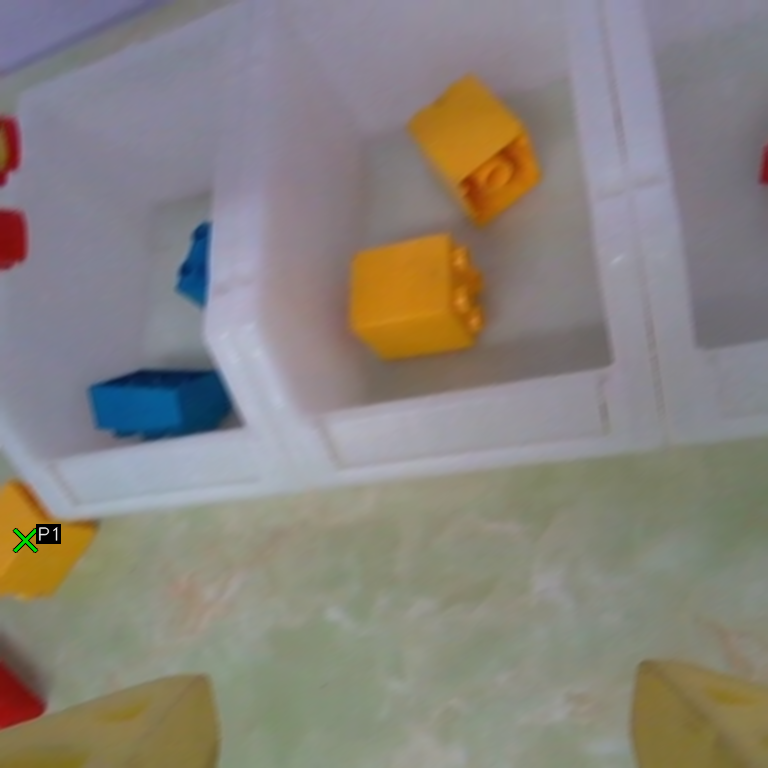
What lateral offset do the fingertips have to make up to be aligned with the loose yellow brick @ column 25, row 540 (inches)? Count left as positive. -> +6.4
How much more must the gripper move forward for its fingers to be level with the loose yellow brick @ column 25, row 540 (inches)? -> 6.8
